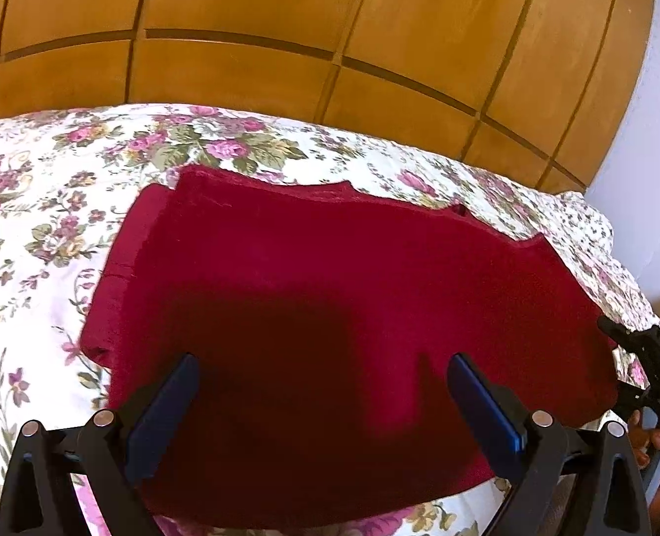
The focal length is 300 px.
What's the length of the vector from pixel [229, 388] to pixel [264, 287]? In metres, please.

about 0.067 metres

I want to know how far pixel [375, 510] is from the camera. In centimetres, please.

about 10.0 centimetres

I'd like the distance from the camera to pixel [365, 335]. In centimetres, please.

about 17.2 centimetres

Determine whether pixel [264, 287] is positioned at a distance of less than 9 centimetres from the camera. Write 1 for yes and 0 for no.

0

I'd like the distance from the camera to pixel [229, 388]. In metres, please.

about 0.125 metres

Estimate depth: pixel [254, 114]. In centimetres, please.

about 50.0 centimetres

